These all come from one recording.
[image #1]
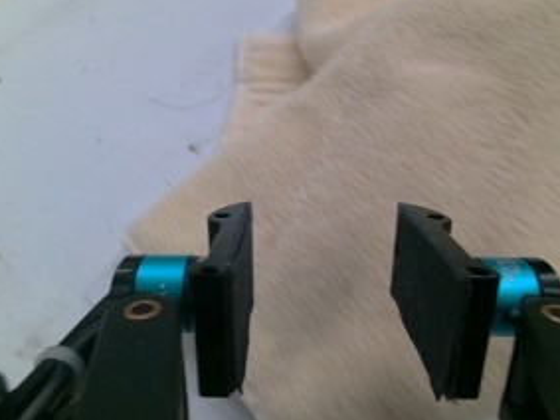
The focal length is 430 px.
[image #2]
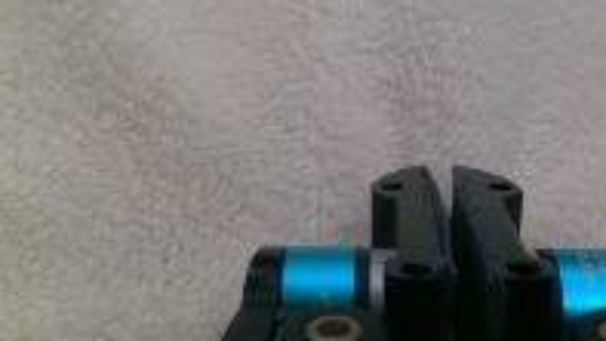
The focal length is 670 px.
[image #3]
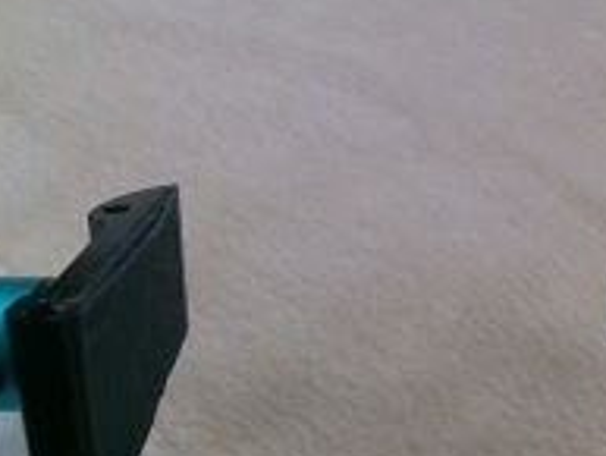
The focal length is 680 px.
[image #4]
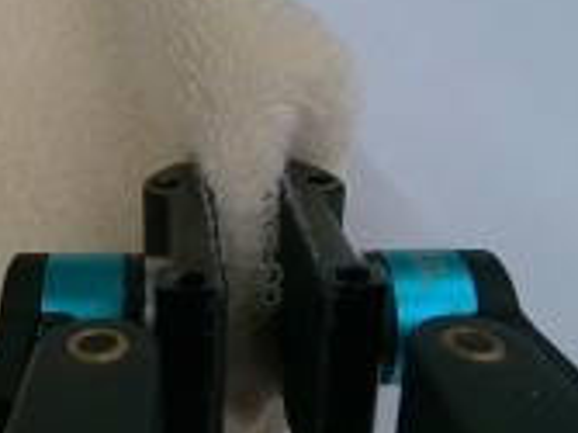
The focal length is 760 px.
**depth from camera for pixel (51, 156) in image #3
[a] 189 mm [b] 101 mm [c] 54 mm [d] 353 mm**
[a]

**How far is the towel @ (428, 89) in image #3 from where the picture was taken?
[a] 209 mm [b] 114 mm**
[a]

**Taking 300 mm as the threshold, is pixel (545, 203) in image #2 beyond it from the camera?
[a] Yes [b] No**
[b]

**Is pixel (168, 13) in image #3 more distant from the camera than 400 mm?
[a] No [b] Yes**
[a]

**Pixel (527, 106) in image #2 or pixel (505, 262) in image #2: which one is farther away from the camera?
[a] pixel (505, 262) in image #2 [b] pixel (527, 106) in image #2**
[b]

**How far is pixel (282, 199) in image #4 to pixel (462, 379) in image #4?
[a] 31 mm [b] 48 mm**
[b]

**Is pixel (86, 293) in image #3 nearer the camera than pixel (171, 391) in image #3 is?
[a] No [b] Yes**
[b]

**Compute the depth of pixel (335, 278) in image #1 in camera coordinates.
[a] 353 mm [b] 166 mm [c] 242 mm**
[b]

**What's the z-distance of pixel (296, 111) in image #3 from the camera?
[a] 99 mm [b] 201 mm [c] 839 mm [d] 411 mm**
[b]

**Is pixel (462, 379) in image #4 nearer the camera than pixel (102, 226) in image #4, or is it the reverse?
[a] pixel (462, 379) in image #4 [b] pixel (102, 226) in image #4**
[a]

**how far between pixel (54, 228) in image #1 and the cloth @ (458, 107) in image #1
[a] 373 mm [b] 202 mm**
[b]

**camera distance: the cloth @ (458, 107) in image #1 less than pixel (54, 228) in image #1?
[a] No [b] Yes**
[b]

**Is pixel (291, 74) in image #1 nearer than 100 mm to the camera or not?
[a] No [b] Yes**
[a]

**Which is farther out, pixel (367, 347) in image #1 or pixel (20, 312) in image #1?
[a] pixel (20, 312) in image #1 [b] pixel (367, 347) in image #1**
[a]

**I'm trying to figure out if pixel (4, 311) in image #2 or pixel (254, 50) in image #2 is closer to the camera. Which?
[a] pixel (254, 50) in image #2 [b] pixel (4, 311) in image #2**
[b]

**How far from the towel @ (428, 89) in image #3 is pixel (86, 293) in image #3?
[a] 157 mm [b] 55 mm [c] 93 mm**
[a]

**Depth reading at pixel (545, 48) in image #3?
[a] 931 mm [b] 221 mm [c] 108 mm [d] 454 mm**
[b]

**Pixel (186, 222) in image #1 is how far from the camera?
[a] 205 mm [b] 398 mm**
[a]

